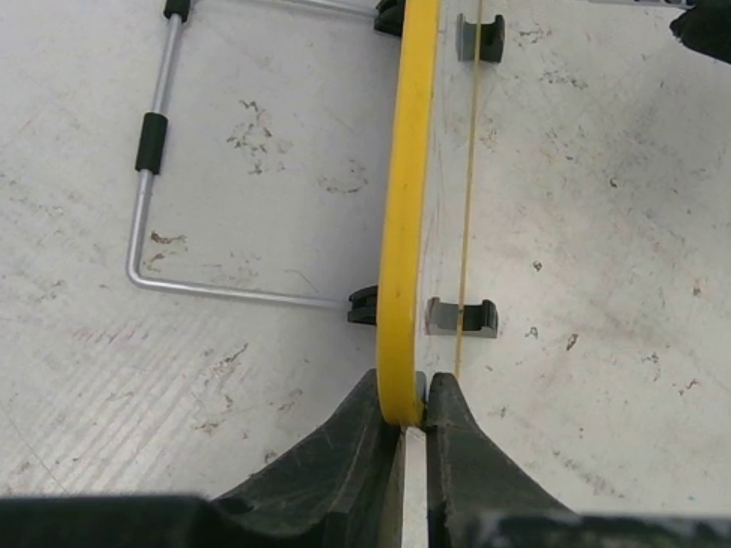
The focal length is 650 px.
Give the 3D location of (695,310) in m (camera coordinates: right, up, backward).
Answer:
(0.196, -0.021, -0.364)

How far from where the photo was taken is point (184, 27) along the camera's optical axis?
1.075 feet

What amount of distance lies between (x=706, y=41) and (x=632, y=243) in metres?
0.21

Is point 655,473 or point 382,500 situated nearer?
point 382,500

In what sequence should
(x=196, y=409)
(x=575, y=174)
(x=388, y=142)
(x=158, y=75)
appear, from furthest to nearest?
(x=575, y=174) → (x=388, y=142) → (x=158, y=75) → (x=196, y=409)

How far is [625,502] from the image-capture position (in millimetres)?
321

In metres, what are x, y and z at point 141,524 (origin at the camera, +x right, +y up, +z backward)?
(-0.012, -0.013, -0.034)

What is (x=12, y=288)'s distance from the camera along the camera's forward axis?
0.28 m

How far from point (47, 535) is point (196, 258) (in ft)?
0.90

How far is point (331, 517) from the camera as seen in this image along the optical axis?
0.222 feet

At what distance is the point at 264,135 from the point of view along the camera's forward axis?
1.061ft

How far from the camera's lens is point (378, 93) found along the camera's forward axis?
34.6 centimetres

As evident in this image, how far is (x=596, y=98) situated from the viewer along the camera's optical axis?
1.263ft

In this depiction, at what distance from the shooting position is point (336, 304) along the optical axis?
0.31 metres

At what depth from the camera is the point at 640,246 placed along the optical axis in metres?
0.36

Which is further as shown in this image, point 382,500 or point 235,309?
point 235,309

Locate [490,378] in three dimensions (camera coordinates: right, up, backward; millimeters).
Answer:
(64, -52, -320)

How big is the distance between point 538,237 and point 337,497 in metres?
0.29

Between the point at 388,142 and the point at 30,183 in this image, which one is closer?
the point at 30,183

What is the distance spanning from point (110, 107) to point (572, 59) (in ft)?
0.85

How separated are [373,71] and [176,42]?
0.10 m

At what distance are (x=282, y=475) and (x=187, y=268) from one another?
22.3cm

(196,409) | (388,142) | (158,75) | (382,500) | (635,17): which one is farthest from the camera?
(635,17)
